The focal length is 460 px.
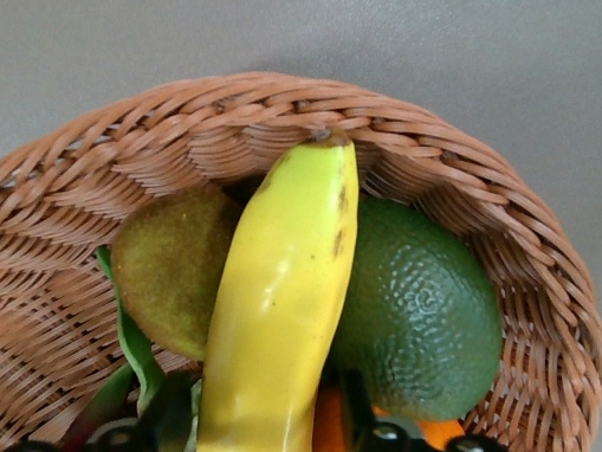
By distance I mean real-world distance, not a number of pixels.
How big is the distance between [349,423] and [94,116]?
11.5 cm

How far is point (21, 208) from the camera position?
5.64 inches

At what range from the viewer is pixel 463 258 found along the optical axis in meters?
0.151

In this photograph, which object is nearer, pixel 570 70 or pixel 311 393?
pixel 311 393

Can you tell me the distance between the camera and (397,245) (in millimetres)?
147

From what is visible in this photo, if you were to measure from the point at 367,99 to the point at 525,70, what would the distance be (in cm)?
10.7

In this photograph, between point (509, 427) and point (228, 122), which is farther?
point (509, 427)

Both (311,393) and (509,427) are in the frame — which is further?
(509,427)

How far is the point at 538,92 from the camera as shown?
20.1cm

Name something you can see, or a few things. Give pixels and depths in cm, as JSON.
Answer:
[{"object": "wicker basket", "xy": [20, 259], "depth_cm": 17.3}, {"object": "banana", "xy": [274, 340], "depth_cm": 12.6}]

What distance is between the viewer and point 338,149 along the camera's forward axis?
12.4 centimetres

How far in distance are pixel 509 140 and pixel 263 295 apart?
14.4 cm

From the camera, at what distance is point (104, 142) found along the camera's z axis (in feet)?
0.444

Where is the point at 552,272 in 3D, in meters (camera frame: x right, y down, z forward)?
(0.083, 0.015, 0.150)

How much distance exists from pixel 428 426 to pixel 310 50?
15.8cm

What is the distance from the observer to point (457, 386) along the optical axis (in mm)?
150

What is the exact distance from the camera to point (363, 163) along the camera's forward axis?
6.06 inches

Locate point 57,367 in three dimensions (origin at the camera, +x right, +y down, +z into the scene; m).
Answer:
(-0.116, 0.068, 0.216)
